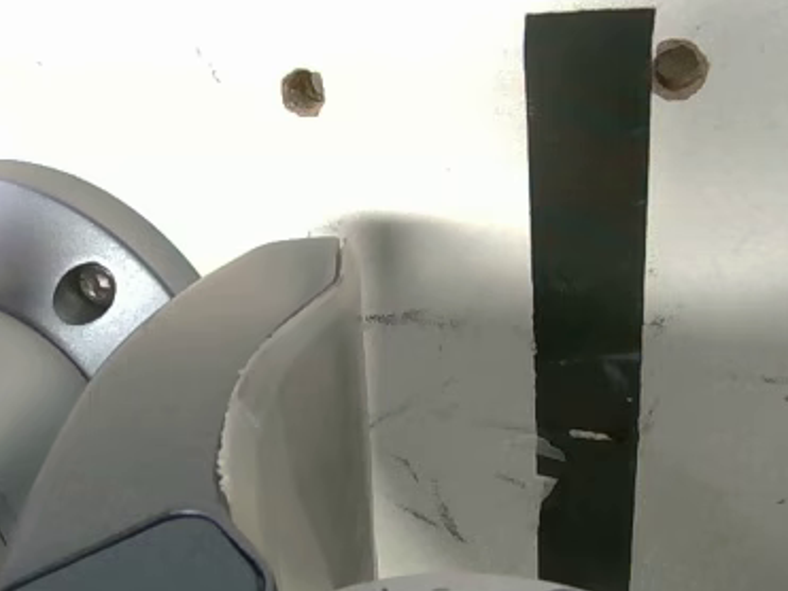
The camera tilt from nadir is 31 deg.
